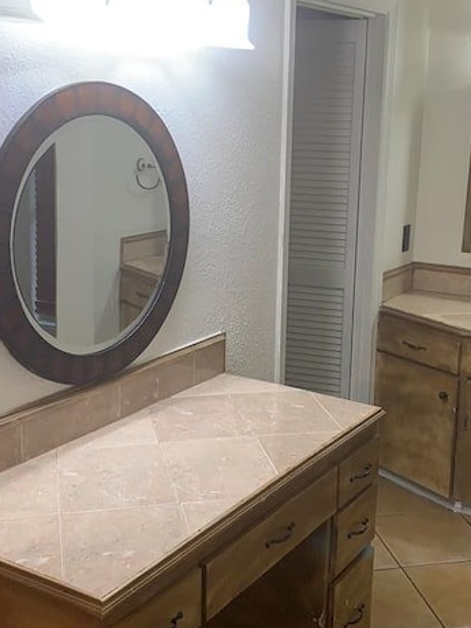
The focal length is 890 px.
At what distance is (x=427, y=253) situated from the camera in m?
3.96

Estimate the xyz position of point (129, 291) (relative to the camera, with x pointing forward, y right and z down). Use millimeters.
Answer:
(2288, -271, -58)

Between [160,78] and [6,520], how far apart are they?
3.83 feet

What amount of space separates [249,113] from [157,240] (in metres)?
0.55

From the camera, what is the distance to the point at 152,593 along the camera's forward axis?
1.60 meters

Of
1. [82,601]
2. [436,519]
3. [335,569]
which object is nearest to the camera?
[82,601]

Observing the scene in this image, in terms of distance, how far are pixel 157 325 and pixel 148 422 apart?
0.28 m

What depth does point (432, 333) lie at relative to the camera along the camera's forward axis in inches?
137

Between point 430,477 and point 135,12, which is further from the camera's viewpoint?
point 430,477

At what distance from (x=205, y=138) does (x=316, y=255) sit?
4.36 ft

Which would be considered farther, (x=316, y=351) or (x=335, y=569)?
(x=316, y=351)

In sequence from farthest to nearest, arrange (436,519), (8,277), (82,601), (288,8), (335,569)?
1. (436,519)
2. (288,8)
3. (335,569)
4. (8,277)
5. (82,601)

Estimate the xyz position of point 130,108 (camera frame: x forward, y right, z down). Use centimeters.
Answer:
(218, -26, -50)

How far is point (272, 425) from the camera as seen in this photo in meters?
2.28

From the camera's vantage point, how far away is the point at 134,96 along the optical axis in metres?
2.19

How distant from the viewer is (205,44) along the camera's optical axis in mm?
2232

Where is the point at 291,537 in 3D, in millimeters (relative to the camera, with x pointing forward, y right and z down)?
(2042, 128, 509)

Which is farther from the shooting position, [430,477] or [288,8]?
[430,477]

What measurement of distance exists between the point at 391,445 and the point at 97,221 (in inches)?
79.2

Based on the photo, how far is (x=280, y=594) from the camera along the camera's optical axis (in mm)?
2344

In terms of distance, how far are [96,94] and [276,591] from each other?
1339 millimetres

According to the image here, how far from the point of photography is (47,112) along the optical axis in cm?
195

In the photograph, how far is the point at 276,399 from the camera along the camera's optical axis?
2485 mm
